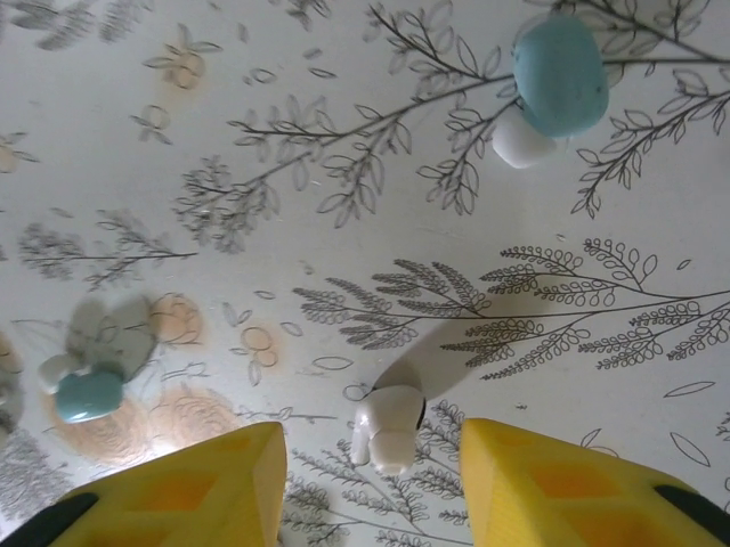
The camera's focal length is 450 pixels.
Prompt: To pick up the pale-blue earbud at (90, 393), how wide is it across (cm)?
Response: 1.3 cm

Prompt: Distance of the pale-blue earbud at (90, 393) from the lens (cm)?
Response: 13.6 cm

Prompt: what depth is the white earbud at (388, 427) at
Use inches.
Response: 4.5 in

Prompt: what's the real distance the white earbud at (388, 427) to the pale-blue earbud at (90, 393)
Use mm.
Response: 93 mm

